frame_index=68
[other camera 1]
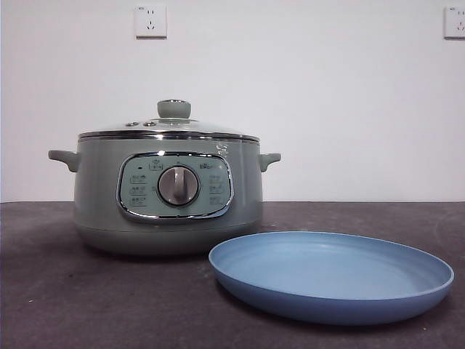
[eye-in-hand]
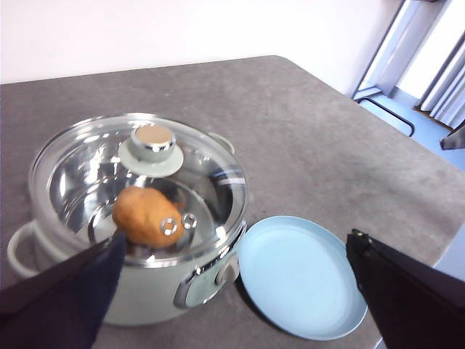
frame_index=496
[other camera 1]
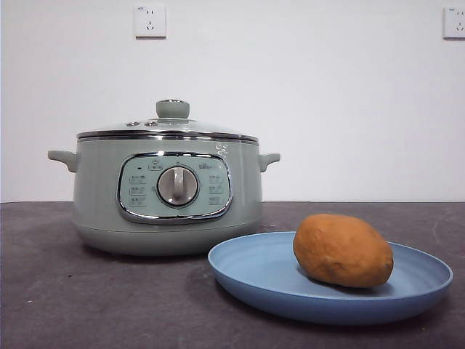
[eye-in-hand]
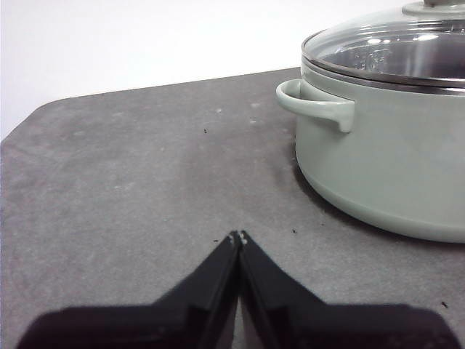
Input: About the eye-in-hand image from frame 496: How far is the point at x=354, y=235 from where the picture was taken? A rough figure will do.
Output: 12 inches
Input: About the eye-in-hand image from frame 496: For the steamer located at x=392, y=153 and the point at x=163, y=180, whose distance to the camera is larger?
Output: the point at x=163, y=180
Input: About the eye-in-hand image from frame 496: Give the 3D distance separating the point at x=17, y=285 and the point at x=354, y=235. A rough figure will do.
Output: 12 inches
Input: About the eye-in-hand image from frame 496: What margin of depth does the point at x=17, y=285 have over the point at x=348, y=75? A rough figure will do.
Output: 2 inches
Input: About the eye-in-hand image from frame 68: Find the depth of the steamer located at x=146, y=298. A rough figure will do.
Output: 13 inches
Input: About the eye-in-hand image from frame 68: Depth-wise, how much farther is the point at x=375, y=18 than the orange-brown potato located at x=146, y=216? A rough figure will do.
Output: 44 inches
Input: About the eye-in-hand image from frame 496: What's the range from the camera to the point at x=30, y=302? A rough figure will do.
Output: 11 inches
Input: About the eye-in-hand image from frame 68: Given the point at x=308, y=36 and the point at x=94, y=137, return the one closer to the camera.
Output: the point at x=94, y=137
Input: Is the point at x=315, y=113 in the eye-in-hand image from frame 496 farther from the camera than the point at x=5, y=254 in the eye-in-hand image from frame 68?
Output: no
